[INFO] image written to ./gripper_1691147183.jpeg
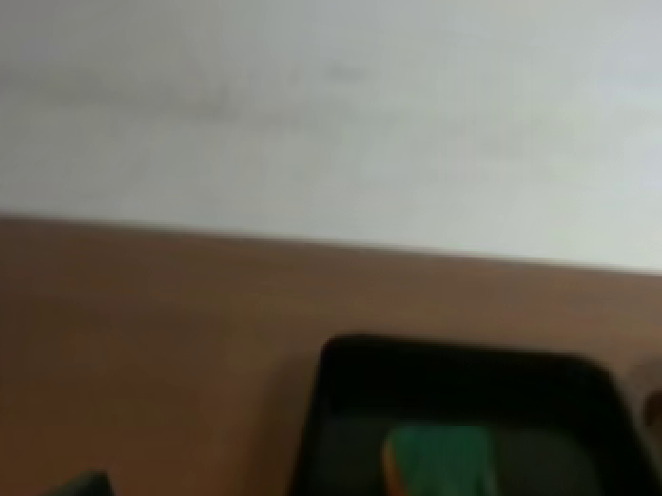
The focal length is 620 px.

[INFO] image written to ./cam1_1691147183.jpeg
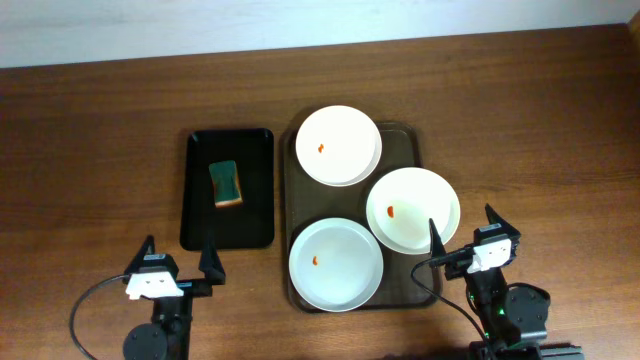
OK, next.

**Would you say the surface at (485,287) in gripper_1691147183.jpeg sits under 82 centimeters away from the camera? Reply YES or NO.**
YES.

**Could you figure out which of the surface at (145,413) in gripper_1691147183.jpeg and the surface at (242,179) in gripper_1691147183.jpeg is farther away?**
surface at (242,179) in gripper_1691147183.jpeg

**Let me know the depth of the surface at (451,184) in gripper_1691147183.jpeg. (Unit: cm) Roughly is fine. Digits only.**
62

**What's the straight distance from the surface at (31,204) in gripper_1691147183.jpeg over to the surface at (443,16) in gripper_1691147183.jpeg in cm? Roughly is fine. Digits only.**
45

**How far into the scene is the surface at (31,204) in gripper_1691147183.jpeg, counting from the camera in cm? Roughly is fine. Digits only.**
68

